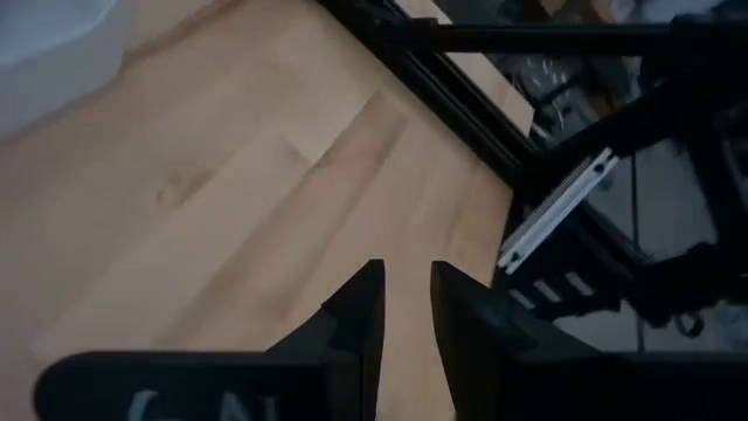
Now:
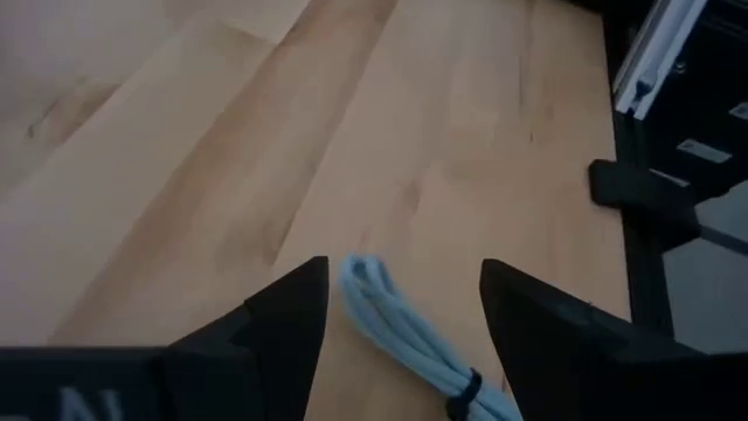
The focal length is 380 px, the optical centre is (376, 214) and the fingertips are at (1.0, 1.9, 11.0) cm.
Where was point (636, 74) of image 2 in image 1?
[515, 246]
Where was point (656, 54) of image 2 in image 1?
[529, 238]
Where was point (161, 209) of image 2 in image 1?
[228, 270]
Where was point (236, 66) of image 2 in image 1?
[285, 176]
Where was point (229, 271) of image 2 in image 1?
[259, 319]
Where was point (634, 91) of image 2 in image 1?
[511, 256]
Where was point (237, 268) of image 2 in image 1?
[263, 319]
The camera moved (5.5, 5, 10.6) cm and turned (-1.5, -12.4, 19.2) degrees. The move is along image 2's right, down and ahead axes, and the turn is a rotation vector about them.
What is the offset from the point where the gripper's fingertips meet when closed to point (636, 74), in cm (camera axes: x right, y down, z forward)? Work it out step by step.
In image 1: (515, 246)
Lens distortion: small
Without the rotation = (515, 246) rotated by (1.5, 12.4, -19.2) degrees = (618, 172)
Shift in y = 172 - 74 = 98 px
Pixels from centre = 172 - 214 = -42 px
Depth = (focal length * move down - pixels from centre * move ahead) / shift = (380 * 5 - (-42) * 10.6) / 98 = (1900 - (-445.2)) / 98 = 2345.2 / 98 = 23.9 cm
Right of the camera: about 16.6 cm
Down from the camera: about -8.9 cm
From the fingertips = (right, down, depth) - fingertips = (16.6, -8.9, 23.9) - (1.0, 1.9, 11.0) = (15.6, -10.8, 12.9) cm
Is that point where the fingertips would close? no
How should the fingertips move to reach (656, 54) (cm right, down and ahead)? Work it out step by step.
In image 1: (529, 238)
Lens distortion: small
Without the rotation = (529, 238) rotated by (1.5, 12.4, -19.2) degrees = (632, 158)
Shift in y = 158 - 54 = 104 px
Pixels from centre = 158 - 214 = -56 px
Depth = (focal length * move down - pixels from centre * move ahead) / shift = (380 * 5 - (-56) * 10.6) / 104 = (1900 - (-593.6)) / 104 = 2493.6 / 104 = 24.0 cm
Right of the camera: about 17.9 cm
Down from the camera: about -10.2 cm
From the fingertips = (right, down, depth) - fingertips = (17.9, -10.2, 24.0) - (1.0, 1.9, 11.0) = (16.9, -12.1, 13.0) cm
Is that point where the fingertips would close? no
